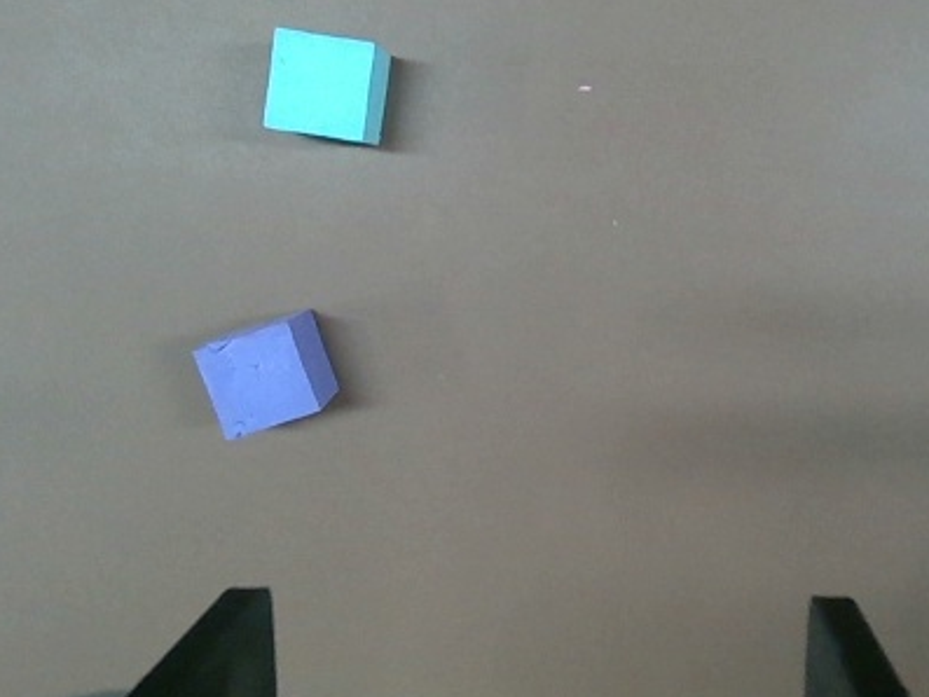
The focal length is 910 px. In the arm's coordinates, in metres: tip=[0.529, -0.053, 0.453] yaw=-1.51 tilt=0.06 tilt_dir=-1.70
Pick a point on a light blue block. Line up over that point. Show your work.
Light blue block: at (328, 80)
Going straight down, the gripper lands at: (545, 325)
Offset right in the picture ≈ -0.124 m
Offset up in the picture ≈ 0.157 m
Picture right, in the arm's axes = (cos(yaw), sin(yaw)) = (cos(-1.51), sin(-1.51)) = (0.061, -0.998)
Picture up, in the arm's axes = (-sin(yaw), cos(yaw)) = (0.998, 0.061)
Move = offset right · picture right + offset up · picture up = -0.124 · (0.061, -0.998) + 0.157 · (0.998, 0.061) = (0.149, 0.133) m
Target = tip + move = (0.529, -0.053) + (0.149, 0.133) = (0.678, 0.080) m
Distance to move = √(0.149² + 0.133²) = 0.200 m
Lined up before moving (within 0.02 m)? 0.200 ≥ 0.02, so no
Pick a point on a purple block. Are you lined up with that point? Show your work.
Purple block: at (267, 373)
Going straight down, the gripper lands at: (545, 325)
Offset right in the picture ≈ -0.170 m
Offset up in the picture ≈ -0.018 m
Picture right, in the arm's axes = (cos(yaw), sin(yaw)) = (cos(-1.51), sin(-1.51)) = (0.061, -0.998)
Picture up, in the arm's axes = (-sin(yaw), cos(yaw)) = (0.998, 0.061)
Move = offset right · picture right + offset up · picture up = -0.170 · (0.061, -0.998) + (-0.018) · (0.998, 0.061) = (-0.028, 0.169) m
Target = tip + move = (0.529, -0.053) + (-0.028, 0.169) = (0.501, 0.116) m
Distance to move = √((-0.028)² + 0.169²) = 0.171 m
Lined up (within 0.02 m)? 0.171 ≥ 0.02, so no
